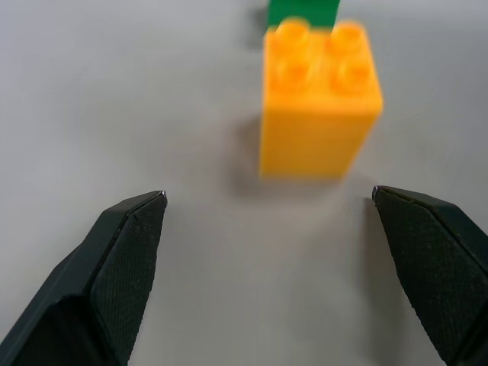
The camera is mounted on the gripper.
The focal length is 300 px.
The estimate for the length of the yellow-orange cube is five centimetres.
The depth at the yellow-orange cube is eight centimetres.
The span of the yellow-orange cube from edge to edge is three centimetres.
